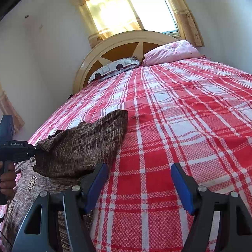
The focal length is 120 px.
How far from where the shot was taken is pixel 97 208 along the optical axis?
0.123m

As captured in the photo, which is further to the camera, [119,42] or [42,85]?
[42,85]

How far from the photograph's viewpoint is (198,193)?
5.8 cm

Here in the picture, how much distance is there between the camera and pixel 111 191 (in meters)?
0.138

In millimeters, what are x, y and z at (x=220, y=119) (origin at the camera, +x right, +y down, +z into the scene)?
(168, -14, 166)

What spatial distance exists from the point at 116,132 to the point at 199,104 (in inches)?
7.63

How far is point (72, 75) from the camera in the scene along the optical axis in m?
1.702

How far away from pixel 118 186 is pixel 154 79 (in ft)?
1.660

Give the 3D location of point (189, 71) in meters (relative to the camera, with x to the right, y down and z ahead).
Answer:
(0.294, -0.269, 0.475)

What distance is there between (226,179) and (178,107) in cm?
19.3

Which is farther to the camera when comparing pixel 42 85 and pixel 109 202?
pixel 42 85

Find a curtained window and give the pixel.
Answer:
(125, 15)

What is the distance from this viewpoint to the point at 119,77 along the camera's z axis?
3.207ft

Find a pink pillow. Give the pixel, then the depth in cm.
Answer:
(172, 51), 91.5 cm

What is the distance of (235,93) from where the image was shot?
8.06 inches

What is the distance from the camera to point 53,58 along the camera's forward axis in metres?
1.527

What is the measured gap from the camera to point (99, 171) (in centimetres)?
9.6

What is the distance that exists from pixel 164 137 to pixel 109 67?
129.0 centimetres

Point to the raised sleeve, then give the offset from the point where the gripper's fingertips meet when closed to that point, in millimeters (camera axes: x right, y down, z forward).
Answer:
[82, 147], offset (-111, 0, 123)

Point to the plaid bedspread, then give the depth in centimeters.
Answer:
[204,135], 15.2 centimeters

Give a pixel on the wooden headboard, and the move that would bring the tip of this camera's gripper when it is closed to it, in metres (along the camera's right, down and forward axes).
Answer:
[121,44], offset (-0.101, -1.123, 1.189)

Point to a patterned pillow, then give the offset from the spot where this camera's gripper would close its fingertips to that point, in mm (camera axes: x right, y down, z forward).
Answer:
(116, 69), offset (-138, -677, 1105)

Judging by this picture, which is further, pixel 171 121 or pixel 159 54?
pixel 159 54
